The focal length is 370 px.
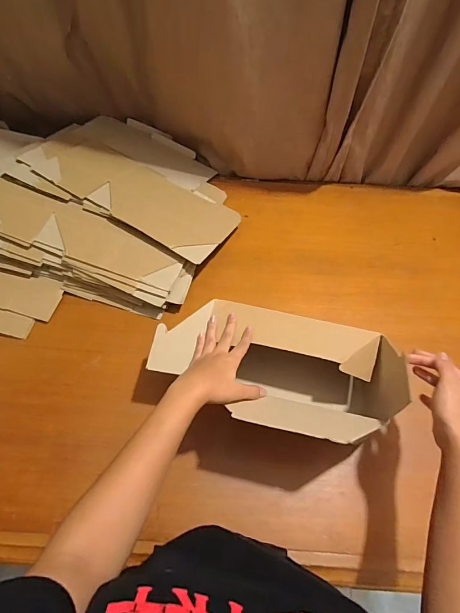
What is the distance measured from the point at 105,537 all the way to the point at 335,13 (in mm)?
749

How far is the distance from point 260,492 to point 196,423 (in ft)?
0.46

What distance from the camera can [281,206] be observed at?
0.85 m

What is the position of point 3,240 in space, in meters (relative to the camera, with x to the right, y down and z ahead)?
(-0.415, -0.120, 0.676)

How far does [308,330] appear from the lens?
58.8 cm

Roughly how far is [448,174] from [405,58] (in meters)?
0.32

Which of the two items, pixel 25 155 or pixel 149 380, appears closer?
pixel 149 380

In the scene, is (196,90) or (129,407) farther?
(196,90)

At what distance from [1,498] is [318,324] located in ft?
1.75

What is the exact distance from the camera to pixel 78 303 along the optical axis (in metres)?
0.70

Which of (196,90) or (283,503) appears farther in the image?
(196,90)

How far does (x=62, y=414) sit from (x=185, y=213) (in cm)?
43.9

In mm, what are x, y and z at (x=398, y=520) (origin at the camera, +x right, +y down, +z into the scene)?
(241, 307, 529)

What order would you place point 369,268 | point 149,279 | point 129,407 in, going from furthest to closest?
point 369,268, point 149,279, point 129,407

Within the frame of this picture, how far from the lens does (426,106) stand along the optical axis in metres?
0.70

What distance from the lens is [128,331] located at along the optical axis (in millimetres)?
677

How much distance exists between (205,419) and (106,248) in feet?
1.19

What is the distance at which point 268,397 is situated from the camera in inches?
19.91

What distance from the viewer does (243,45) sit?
0.60 m

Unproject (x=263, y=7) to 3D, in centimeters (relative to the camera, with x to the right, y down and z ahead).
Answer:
(5.1, -45.1, 55.7)

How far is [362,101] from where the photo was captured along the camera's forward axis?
2.131 ft

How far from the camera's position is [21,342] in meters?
0.67

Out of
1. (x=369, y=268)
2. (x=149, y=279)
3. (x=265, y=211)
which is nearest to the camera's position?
(x=149, y=279)
